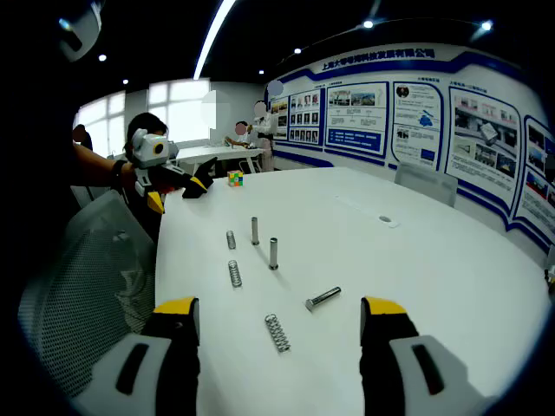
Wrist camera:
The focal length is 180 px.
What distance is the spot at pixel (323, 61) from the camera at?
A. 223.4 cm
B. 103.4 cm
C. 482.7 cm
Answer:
A
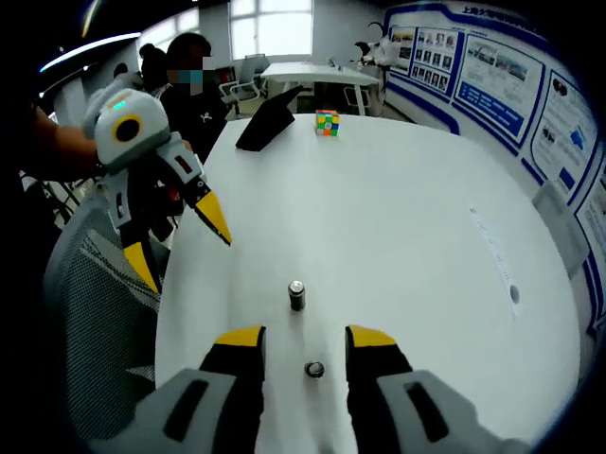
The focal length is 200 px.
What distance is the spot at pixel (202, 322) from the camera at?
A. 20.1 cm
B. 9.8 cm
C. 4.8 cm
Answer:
A
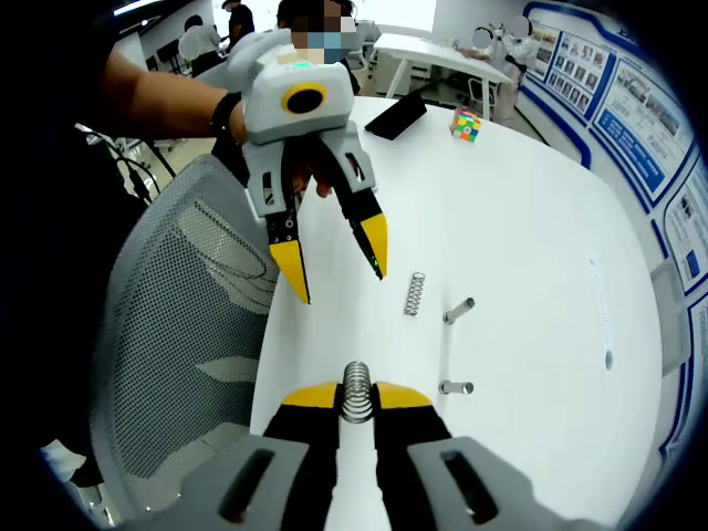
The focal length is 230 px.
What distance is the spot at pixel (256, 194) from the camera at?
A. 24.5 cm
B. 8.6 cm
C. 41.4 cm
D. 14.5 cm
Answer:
D
